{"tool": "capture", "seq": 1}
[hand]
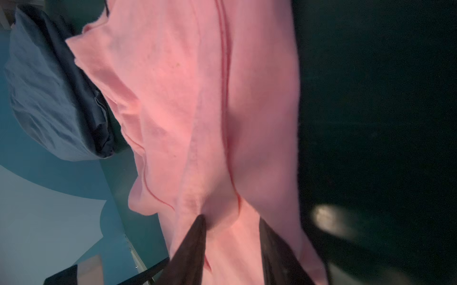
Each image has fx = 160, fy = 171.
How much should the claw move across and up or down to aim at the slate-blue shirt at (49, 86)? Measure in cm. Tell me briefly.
Roughly 27.3 cm to the left and 3.9 cm up.
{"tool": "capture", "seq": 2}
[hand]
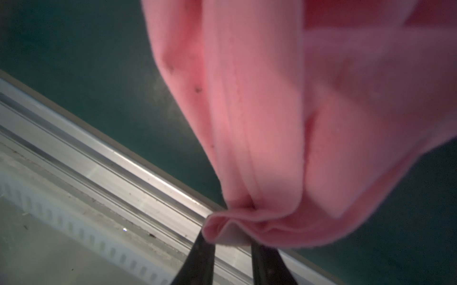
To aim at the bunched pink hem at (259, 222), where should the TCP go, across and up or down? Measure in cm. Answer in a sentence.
It needs 1.6 cm to the right and 1.7 cm up.
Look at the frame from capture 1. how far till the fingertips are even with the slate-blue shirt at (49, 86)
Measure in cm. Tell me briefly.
Something like 19.2 cm.
